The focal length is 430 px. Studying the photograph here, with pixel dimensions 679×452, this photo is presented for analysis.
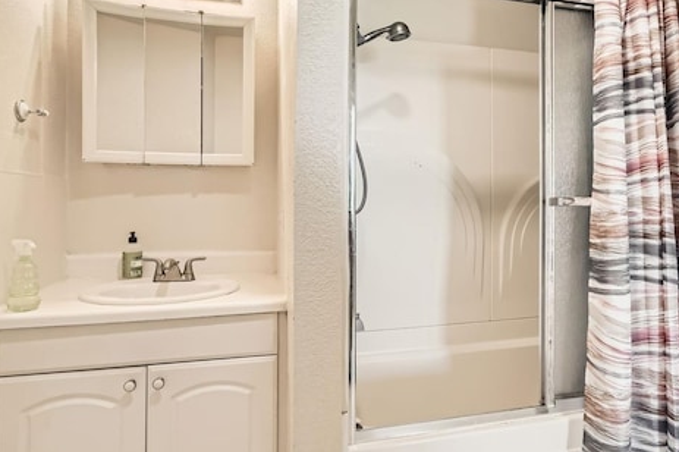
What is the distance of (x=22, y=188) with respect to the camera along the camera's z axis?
5.07 feet

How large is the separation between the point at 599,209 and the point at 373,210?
103 centimetres

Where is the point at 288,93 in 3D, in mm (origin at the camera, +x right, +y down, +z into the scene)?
(-165, -438, 1392)

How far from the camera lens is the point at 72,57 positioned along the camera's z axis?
1862 mm

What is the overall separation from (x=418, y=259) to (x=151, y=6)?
1.66 m

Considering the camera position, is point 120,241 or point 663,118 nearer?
point 663,118

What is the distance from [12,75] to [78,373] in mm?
983

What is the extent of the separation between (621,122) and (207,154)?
1.59 m

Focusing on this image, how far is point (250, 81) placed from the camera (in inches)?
75.1

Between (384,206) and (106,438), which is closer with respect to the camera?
(106,438)

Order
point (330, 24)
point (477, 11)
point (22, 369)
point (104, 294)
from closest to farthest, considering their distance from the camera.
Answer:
point (330, 24)
point (22, 369)
point (104, 294)
point (477, 11)

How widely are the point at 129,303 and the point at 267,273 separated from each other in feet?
2.19

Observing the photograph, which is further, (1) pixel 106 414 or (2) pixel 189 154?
(2) pixel 189 154

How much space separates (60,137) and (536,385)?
6.87ft

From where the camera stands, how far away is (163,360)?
147 cm

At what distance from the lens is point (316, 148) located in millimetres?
1156

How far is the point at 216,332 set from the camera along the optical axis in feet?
4.91

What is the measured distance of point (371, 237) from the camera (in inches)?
81.7

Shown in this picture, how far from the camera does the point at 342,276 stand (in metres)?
1.21

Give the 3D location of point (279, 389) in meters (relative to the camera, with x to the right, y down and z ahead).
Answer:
(-0.20, 0.56, 1.55)

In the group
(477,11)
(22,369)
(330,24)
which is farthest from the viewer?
(477,11)

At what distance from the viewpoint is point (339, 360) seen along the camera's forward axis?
122 cm

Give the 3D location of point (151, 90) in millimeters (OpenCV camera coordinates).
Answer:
(-801, -589, 1869)
